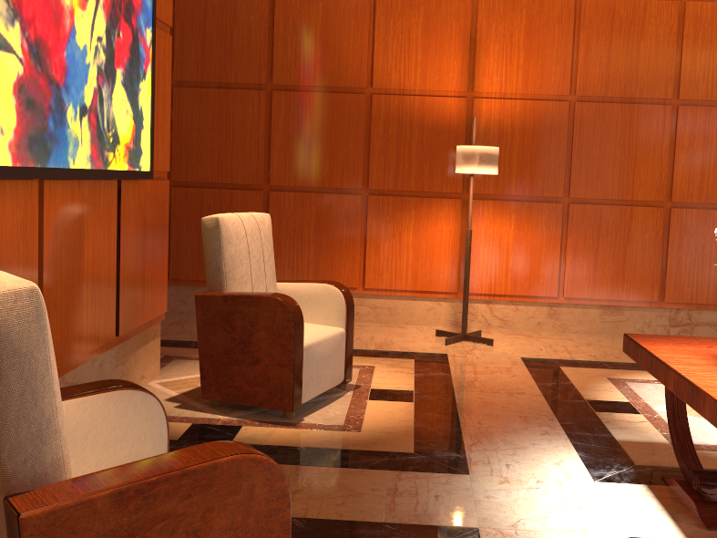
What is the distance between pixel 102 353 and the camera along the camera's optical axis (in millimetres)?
3779

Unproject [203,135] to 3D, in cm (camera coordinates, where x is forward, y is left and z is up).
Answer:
(651, 125, 108)

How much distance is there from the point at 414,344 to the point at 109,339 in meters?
2.57

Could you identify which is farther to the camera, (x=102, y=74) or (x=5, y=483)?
(x=102, y=74)

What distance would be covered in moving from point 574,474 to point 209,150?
13.8 ft

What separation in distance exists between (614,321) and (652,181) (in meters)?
1.15

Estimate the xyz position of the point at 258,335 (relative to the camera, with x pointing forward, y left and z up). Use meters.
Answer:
(3.93, 0.48, -0.32)

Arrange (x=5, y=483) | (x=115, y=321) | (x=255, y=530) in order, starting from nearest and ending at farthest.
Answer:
(x=5, y=483) → (x=255, y=530) → (x=115, y=321)

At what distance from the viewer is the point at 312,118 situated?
6.43m

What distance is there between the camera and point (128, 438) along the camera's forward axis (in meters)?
2.19

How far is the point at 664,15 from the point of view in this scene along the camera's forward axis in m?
6.15

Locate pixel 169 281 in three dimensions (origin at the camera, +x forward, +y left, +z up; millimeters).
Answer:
(6675, 1546, -100)

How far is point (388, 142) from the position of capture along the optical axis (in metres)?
6.41

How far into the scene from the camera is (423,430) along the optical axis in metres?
3.83

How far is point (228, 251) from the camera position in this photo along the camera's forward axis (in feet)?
13.5

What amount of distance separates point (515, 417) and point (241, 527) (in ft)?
8.61

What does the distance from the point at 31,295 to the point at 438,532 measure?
1.73 metres

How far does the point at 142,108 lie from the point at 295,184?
8.72 ft

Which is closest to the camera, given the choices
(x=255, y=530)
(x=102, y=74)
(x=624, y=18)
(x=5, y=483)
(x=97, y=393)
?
(x=5, y=483)

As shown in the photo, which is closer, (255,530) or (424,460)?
(255,530)

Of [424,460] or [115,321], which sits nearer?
[424,460]

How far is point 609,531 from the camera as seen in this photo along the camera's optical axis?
2790mm

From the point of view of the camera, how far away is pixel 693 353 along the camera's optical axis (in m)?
3.21
